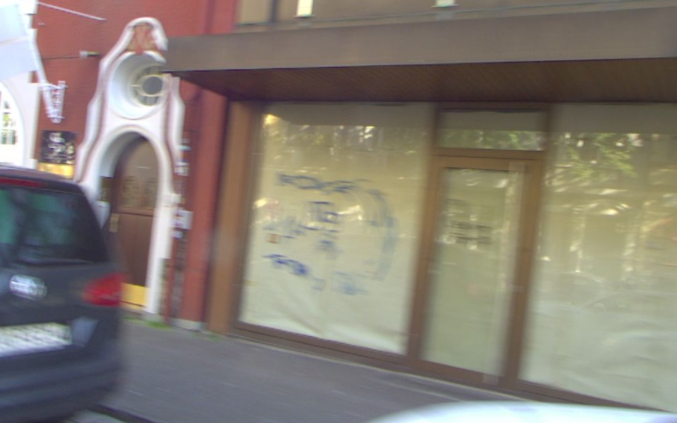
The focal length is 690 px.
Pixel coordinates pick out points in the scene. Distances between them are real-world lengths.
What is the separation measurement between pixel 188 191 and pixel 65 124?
2604 mm

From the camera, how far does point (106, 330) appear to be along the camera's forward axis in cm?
393

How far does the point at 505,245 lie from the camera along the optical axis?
683 centimetres

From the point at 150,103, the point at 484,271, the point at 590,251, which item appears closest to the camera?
the point at 590,251

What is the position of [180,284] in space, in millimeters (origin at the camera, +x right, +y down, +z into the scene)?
(-1987, 890, 8488)

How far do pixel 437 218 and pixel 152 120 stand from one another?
13.4 feet

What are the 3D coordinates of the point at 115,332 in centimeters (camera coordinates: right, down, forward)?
(-136, 72, 410)

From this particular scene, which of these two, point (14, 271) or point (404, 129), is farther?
point (404, 129)

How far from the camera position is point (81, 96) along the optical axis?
9.70 m

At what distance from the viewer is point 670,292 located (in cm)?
612

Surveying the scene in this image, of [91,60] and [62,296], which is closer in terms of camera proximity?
[62,296]

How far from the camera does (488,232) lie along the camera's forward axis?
6.96 metres

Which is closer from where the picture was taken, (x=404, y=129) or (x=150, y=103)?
(x=404, y=129)

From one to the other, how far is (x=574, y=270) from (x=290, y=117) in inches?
141

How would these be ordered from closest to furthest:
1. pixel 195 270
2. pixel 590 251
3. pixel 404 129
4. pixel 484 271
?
1. pixel 590 251
2. pixel 484 271
3. pixel 404 129
4. pixel 195 270

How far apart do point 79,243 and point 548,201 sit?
4453mm

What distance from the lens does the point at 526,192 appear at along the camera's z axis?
22.0 ft

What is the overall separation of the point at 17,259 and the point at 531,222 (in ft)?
15.7

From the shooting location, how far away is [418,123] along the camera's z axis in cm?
739

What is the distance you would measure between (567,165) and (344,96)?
2469 millimetres

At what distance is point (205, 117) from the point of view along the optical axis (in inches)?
337

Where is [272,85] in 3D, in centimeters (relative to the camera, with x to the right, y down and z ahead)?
(-72, -130, 744)

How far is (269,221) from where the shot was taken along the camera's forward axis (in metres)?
8.13
